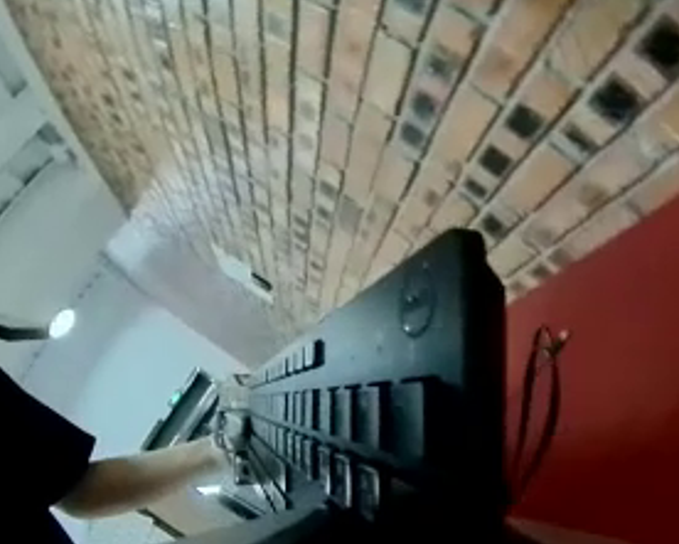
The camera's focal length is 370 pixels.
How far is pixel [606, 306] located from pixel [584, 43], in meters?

Looks like 0.284 m.

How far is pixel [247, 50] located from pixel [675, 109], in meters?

Looks like 0.611 m.

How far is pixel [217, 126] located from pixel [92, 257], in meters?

Looks like 1.775 m.

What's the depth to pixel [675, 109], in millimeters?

Maybe 274 mm.

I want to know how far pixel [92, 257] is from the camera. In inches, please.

Looks like 83.5 in.

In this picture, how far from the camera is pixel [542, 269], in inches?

Depth: 22.5 in.

